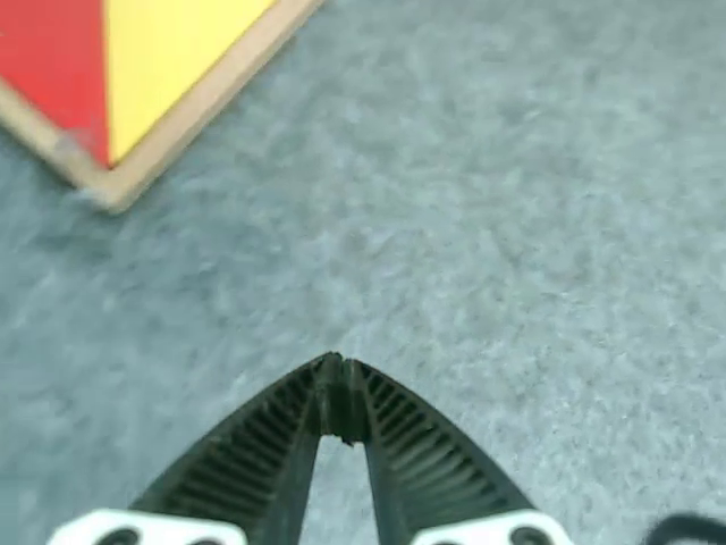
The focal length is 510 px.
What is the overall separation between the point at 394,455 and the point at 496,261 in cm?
12.9

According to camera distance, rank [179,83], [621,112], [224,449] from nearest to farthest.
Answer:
[224,449]
[179,83]
[621,112]

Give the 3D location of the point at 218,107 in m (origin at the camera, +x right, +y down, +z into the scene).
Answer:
(-0.059, -0.062, 0.192)

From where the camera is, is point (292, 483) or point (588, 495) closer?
point (292, 483)

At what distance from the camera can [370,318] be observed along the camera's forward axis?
0.646 ft

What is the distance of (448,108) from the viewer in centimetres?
20.9

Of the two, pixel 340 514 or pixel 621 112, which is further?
pixel 621 112

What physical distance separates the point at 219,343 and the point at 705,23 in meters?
0.252

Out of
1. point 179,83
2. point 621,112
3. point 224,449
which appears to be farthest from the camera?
point 621,112

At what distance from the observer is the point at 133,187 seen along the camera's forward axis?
0.596 feet

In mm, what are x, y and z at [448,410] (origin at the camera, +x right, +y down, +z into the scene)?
(28, 54, 199)

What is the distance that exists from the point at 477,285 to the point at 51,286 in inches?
6.17

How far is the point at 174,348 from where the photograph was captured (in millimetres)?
185

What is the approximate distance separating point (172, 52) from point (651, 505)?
0.254m

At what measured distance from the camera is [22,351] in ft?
0.584

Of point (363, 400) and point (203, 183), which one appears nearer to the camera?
point (363, 400)

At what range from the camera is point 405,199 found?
7.98 inches

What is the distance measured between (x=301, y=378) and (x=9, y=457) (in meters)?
0.130

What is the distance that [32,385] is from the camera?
0.177 meters

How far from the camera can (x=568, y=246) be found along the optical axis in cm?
21.2

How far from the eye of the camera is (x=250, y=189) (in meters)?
0.194

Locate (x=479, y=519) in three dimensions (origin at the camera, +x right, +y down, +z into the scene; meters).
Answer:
(0.016, 0.037, 0.078)

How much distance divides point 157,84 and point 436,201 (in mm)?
111
